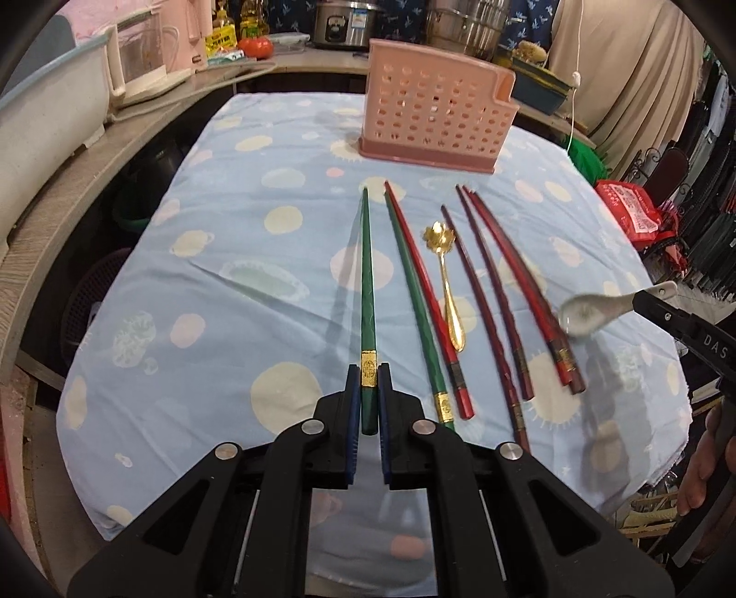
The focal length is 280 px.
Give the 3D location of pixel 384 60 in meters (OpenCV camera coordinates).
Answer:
(0.016, -0.242, 0.213)

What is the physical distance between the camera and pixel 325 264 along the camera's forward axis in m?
0.218

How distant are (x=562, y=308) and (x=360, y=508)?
23.1 cm

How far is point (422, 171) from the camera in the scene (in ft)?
1.020

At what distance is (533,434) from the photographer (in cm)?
15.9

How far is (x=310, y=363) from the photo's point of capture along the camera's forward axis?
17.4 cm

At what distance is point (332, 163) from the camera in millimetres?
301

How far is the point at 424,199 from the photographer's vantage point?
0.279m

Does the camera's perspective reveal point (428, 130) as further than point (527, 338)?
Yes

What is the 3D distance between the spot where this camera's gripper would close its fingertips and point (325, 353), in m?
0.056

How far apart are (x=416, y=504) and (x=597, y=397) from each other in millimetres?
182

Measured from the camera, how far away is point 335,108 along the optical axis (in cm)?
40.7

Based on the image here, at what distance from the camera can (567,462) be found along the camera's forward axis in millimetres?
146

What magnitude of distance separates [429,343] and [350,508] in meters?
0.118

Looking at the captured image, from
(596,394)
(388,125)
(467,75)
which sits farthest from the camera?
(388,125)

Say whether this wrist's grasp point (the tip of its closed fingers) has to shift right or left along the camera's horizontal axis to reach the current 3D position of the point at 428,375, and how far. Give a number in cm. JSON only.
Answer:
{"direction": "right", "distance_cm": 4.0}

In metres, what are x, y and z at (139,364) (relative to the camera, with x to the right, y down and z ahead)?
(-0.167, 0.048, 0.153)

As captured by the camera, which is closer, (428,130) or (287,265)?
(287,265)

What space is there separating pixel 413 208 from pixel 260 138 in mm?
244

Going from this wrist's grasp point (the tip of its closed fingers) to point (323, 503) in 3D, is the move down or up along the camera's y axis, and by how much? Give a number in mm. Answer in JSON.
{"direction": "down", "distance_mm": 81}

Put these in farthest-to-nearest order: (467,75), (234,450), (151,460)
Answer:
(467,75) > (151,460) > (234,450)

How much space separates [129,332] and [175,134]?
0.537m

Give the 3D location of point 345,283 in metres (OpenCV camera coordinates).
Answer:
(-0.017, -0.011, 0.211)

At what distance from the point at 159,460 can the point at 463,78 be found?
42.4cm

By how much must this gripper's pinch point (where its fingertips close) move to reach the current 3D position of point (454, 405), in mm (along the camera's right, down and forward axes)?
(56, 35, 39)

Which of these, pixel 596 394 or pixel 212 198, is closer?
pixel 596 394

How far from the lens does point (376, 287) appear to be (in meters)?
0.212
